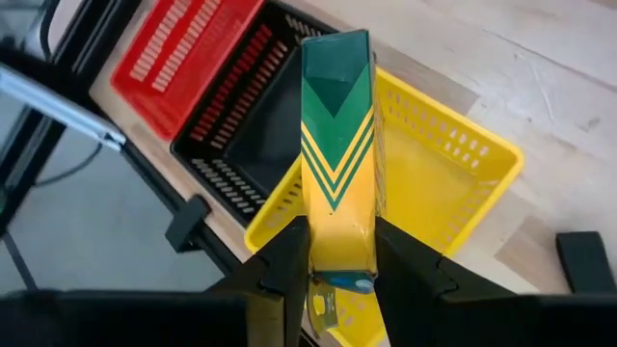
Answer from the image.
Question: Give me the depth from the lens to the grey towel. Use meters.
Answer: not in frame

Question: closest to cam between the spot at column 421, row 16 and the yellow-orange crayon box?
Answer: yellow-orange crayon box

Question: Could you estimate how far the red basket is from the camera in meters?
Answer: 0.334

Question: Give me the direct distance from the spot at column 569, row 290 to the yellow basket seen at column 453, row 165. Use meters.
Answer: 0.105

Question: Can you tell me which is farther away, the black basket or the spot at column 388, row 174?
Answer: black basket

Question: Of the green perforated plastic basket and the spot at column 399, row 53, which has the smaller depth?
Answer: not in the image

